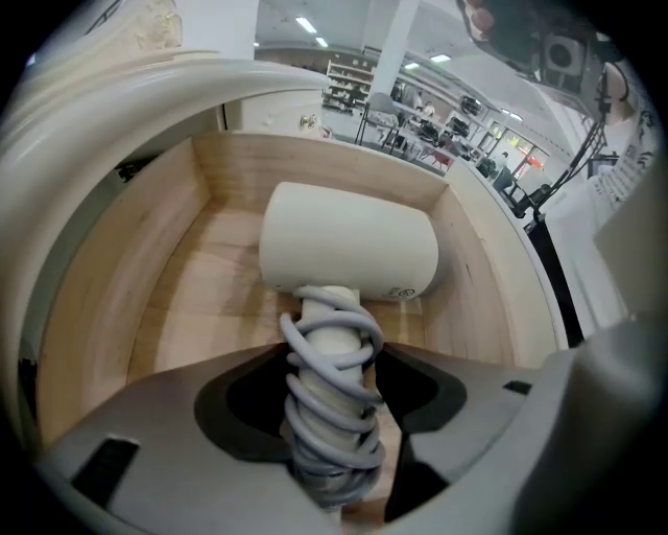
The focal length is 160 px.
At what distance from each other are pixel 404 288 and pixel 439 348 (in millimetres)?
66

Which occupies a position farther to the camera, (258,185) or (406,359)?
(258,185)

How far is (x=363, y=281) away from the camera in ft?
0.343

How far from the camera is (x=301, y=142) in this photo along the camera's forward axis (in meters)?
0.116

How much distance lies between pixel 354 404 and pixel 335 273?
0.232ft

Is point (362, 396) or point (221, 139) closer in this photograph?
point (362, 396)

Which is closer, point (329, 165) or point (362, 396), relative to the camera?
point (362, 396)

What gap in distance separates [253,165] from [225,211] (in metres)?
0.059

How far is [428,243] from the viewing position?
0.309 ft

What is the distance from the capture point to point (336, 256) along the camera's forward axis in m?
0.088

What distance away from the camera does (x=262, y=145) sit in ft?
0.384

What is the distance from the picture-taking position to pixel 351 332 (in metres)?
0.081

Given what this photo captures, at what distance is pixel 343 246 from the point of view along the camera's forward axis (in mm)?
88

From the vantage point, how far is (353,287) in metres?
0.108

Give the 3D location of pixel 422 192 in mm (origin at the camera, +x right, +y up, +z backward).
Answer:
(91, 76, -141)

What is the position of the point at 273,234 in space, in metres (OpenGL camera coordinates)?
(-0.035, 0.019, -0.089)

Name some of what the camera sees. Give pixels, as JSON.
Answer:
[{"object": "drawer", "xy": [157, 262]}]

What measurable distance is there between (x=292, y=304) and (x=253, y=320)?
0.035 m
